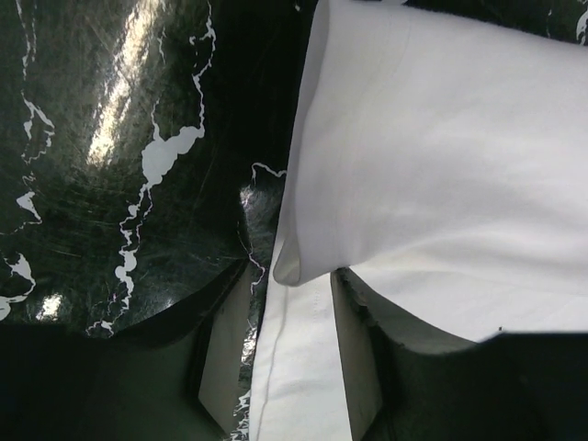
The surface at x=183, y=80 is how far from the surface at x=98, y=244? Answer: 7.5 cm
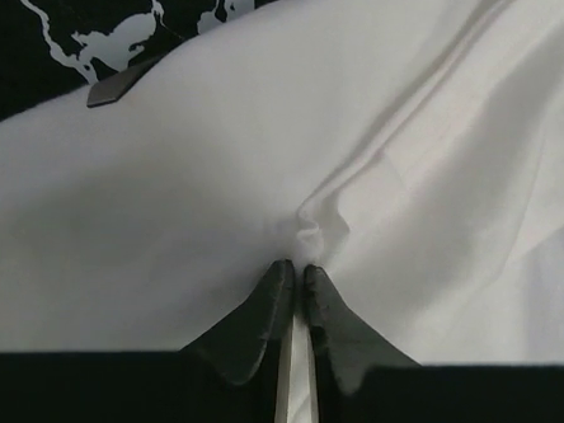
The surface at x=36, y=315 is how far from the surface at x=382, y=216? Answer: 9.9 cm
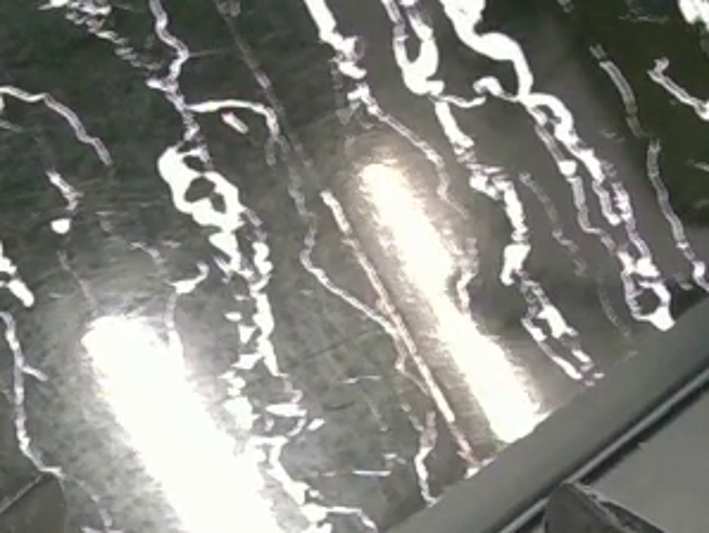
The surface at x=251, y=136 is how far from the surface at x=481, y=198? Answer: 12.1 cm
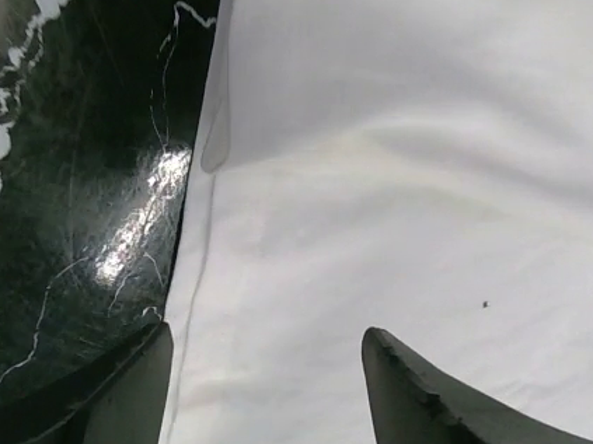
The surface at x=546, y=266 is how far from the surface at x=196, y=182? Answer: 17.0 cm
